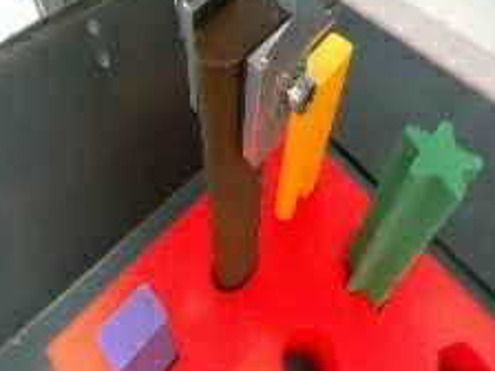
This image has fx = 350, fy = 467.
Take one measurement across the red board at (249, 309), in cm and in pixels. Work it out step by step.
True size ≈ 26.1 cm
Edge pixels: (89, 309), (478, 309)
Apparent size = 478 − 89 = 389 px
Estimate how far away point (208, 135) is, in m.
0.144
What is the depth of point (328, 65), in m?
0.188
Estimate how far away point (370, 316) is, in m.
0.228
